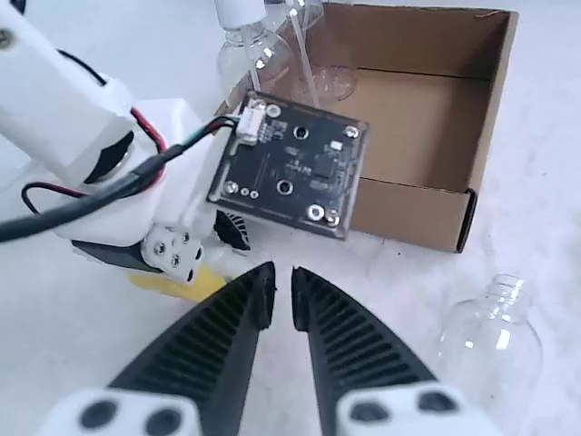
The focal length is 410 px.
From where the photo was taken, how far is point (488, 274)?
8.82 inches

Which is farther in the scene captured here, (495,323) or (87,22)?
(87,22)

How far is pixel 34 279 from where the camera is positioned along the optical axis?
284mm

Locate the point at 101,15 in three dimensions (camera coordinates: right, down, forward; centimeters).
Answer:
(-23.2, -23.9, 48.4)

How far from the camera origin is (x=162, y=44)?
1.379 feet

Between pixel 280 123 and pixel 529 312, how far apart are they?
0.550 feet

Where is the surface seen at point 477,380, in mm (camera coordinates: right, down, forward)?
(86, 77, 197)

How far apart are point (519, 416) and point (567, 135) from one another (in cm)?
18.4

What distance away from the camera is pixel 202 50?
15.91 inches

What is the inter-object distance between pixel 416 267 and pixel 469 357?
0.181 ft

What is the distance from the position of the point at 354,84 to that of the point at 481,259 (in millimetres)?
184

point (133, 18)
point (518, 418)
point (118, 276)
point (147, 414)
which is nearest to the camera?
point (147, 414)

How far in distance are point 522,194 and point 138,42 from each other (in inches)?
15.43

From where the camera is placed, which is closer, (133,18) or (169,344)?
(169,344)

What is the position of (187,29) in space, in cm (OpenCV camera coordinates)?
(-11.6, -19.9, 43.3)

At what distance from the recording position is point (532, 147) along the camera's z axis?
268 millimetres

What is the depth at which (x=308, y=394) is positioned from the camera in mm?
209

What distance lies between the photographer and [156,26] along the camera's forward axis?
44.7cm

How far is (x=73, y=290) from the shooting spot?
0.274m

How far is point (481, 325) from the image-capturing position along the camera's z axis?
0.692 ft

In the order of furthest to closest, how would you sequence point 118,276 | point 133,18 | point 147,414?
point 133,18, point 118,276, point 147,414

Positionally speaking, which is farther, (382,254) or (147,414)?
(382,254)

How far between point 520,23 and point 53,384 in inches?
17.54
